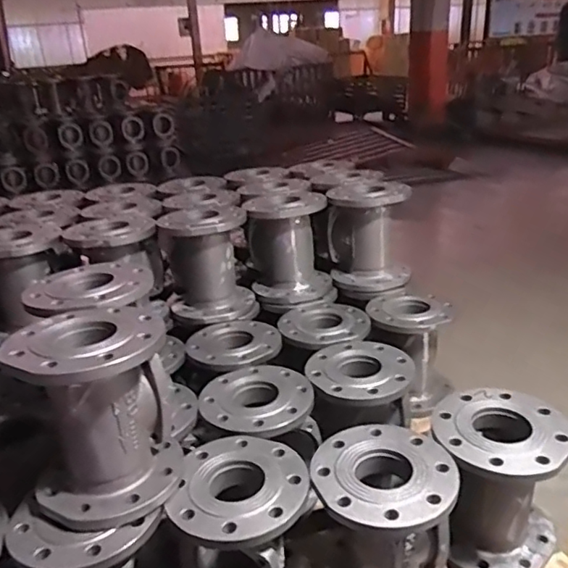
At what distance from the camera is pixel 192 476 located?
0.745m

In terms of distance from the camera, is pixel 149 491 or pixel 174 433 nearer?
pixel 149 491

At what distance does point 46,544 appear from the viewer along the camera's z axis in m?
0.653

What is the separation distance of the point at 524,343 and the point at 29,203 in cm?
168.3

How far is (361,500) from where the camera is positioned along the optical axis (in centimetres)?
68.4

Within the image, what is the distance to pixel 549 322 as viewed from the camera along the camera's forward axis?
212.6cm

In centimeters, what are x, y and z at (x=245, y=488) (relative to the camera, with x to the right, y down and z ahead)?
(-5.6, 29.4, 76.7)

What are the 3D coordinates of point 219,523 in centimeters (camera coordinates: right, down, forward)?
(-8.1, 30.0, 66.8)

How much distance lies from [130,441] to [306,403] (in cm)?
31.5

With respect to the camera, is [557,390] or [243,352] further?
[557,390]

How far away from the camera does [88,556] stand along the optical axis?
62.8 cm

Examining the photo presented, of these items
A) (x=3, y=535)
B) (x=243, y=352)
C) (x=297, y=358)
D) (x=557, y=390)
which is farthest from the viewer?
(x=557, y=390)

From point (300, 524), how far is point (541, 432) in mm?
431

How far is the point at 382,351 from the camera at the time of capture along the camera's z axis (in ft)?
3.436

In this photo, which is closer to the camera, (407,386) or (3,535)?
(3,535)

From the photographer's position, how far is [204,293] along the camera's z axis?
1262mm

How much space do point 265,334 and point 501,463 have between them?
0.540 meters

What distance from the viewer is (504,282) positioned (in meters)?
2.617

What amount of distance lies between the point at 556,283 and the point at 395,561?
6.889 feet

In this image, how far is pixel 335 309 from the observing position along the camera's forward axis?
121.3cm

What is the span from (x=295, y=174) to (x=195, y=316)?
1.970ft

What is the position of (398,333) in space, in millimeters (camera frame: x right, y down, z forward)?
(242, 106, 1155)

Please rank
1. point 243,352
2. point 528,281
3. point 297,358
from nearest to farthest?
point 243,352 < point 297,358 < point 528,281
